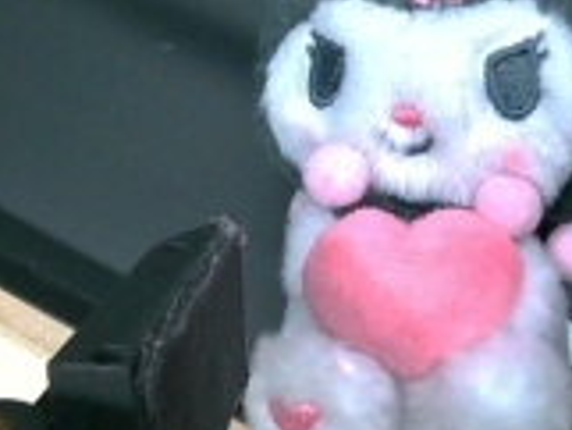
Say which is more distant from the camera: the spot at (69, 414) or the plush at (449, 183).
The plush at (449, 183)
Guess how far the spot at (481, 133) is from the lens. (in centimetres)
12.1 centimetres
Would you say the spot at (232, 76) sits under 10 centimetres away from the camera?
No
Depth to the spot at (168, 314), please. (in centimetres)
7.9 centimetres
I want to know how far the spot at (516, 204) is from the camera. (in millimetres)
119 millimetres
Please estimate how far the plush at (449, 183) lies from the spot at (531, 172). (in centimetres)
1.3 centimetres
